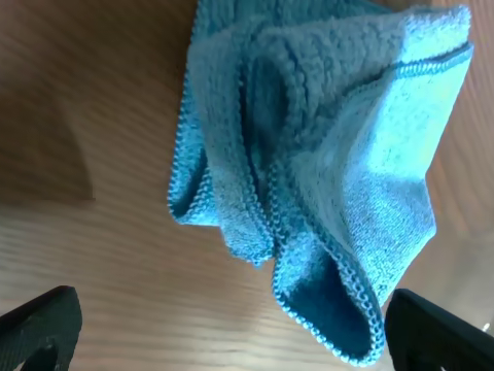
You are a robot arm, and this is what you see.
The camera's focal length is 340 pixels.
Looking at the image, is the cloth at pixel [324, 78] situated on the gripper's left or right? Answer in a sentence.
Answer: To bring the tool in line with the cloth at pixel [324, 78], nudge it right.
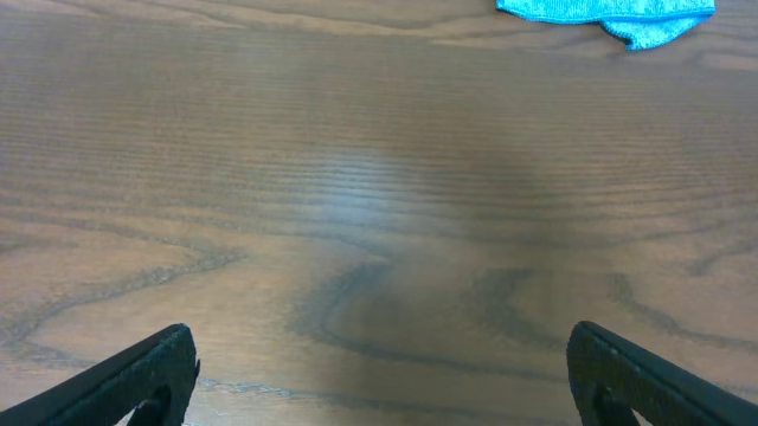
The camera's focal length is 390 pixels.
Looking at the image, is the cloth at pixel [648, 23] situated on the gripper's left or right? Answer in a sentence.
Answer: To bring the tool in line with the cloth at pixel [648, 23], nudge it right.
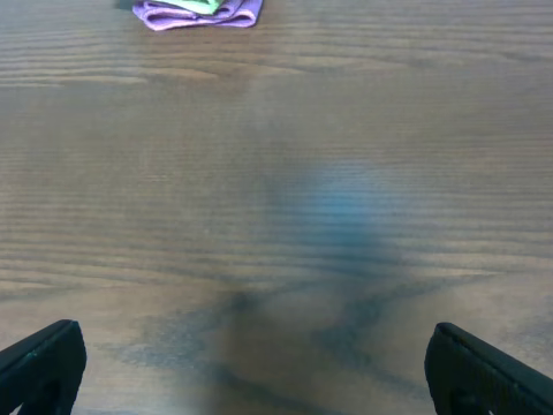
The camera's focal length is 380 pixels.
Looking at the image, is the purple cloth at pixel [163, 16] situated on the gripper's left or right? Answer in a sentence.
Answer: To bring the tool in line with the purple cloth at pixel [163, 16], nudge it left.
